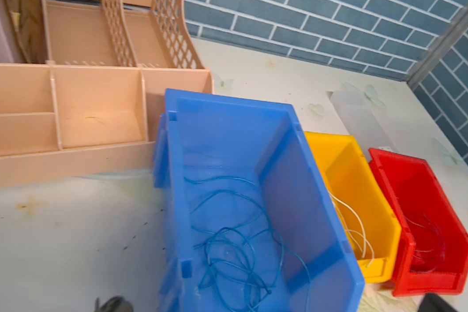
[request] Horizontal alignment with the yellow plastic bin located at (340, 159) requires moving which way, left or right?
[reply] Pretty sure it's right.
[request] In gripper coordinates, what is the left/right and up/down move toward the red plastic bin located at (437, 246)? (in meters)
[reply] To line the gripper up with the red plastic bin located at (437, 246) in its own frame, it should move 0.236 m right and 0.243 m down.
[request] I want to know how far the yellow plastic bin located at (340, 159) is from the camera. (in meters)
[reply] Its depth is about 0.447 m.
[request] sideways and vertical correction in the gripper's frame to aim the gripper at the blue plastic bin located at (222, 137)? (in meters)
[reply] Aligning the claw with the blue plastic bin located at (222, 137) in the gripper frame takes 0.061 m left and 0.080 m down.
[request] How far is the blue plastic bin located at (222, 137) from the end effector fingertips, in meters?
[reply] Distance is 0.273 m.
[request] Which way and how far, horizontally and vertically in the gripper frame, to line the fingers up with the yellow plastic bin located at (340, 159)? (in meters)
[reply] Move the gripper 0.101 m right and 0.150 m down.
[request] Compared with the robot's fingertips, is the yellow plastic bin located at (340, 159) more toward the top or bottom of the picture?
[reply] The yellow plastic bin located at (340, 159) is closer to the top edge than the robot's fingertips.
